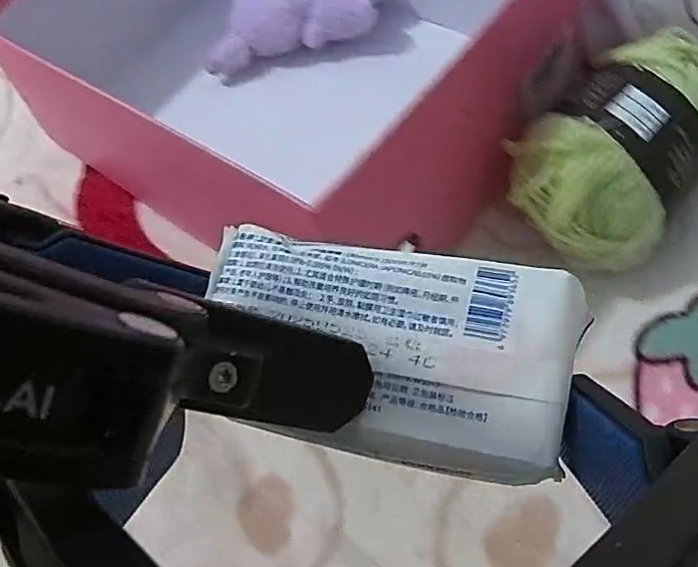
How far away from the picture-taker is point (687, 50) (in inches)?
10.60

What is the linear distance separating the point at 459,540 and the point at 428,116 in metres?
0.147

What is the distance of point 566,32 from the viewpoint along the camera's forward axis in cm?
30.5

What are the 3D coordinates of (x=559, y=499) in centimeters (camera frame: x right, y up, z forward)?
(7.4, -7.8, 25.1)

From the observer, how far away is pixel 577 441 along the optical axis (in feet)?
0.371

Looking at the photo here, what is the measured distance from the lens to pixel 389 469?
270 millimetres

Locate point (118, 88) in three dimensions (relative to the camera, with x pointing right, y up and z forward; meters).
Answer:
(-0.136, 0.113, 0.414)

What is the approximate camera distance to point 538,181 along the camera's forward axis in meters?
0.261

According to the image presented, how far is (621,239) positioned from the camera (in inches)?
10.48

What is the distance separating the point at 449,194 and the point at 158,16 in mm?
239

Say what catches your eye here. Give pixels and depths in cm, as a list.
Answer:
- box (419,148): 25.1 cm
- pack (419,329): 11.8 cm

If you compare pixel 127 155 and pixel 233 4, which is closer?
pixel 127 155

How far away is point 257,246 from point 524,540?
0.550 feet

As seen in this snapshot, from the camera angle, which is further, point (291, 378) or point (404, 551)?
point (404, 551)

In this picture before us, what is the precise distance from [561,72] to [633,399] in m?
0.147

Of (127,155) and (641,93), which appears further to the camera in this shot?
(127,155)

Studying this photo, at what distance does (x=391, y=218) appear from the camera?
26.0cm

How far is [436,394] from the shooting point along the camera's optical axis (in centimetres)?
11.4
